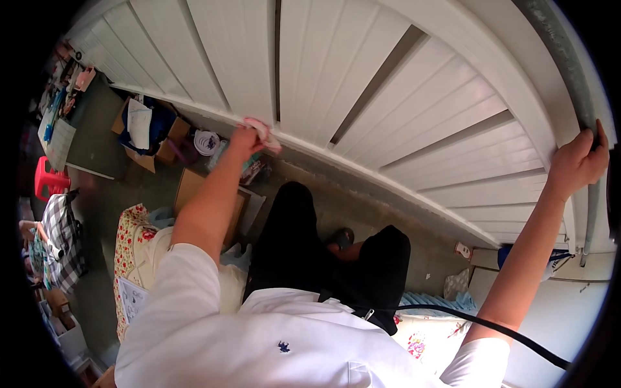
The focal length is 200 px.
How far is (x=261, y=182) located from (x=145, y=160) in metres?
0.661

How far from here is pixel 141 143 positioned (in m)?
0.661

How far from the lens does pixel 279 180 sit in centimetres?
107.7

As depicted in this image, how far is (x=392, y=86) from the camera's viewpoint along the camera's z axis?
22.8 centimetres

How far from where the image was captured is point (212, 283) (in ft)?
0.693

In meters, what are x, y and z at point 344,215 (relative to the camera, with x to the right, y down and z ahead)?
(0.145, 0.128, 1.141)

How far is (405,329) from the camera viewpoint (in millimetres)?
595

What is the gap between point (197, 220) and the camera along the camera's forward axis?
27.3 centimetres

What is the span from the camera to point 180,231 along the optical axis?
10.17 inches

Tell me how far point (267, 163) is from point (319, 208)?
38.6cm

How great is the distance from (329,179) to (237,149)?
709 millimetres

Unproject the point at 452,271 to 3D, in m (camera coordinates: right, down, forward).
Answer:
(1.075, 0.631, 1.254)

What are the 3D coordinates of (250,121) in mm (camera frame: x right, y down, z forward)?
(-191, -202, 503)

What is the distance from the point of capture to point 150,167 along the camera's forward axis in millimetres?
734

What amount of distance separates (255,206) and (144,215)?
558 mm

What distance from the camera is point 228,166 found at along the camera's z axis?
1.270 feet

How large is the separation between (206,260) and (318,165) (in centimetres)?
89.6

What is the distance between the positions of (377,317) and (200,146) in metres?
1.097
